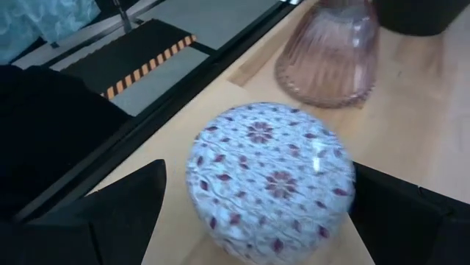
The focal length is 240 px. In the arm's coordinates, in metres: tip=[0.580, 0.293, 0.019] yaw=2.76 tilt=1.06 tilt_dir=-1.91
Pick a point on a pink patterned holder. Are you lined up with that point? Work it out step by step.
Pink patterned holder: at (269, 169)
Going straight down, the gripper lands at: (257, 172)
Gap right in the image ≈ 0.004 m
Gap up in the image ≈ -0.012 m
Image right, in the arm's axes = (cos(yaw), sin(yaw)) = (cos(2.76), sin(2.76)) = (-0.928, 0.372)
Image up, in the arm's axes = (-sin(yaw), cos(yaw)) = (-0.372, -0.928)
Move = gap right · image right + gap up · image up = 0.004 · (-0.928, 0.372) + (-0.012) · (-0.372, -0.928) = (0.001, 0.013) m
Target = tip + move = (0.580, 0.293) + (0.001, 0.013) = (0.581, 0.306) m
Distance to move = √(0.001² + 0.013²) = 0.013 m
Lined up (within 0.02 m)? 0.013 < 0.02, so yes
